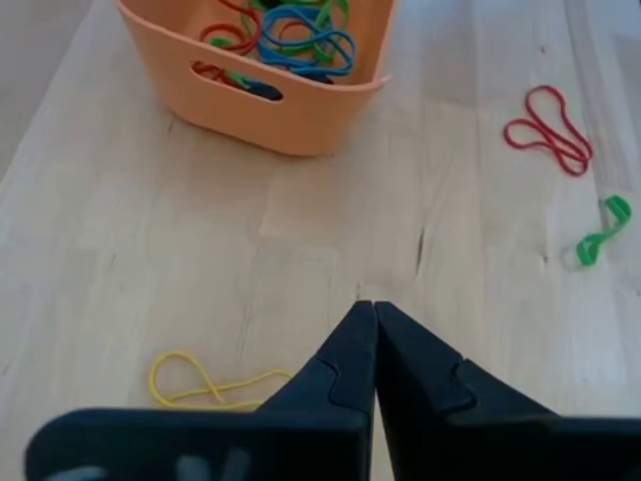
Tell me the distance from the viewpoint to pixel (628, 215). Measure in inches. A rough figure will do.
12
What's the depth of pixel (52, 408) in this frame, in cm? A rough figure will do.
19
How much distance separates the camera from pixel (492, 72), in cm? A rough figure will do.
34
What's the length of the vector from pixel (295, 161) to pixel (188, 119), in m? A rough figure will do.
0.07
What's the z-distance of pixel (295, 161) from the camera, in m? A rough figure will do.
0.27
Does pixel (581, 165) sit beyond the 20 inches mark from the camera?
No.
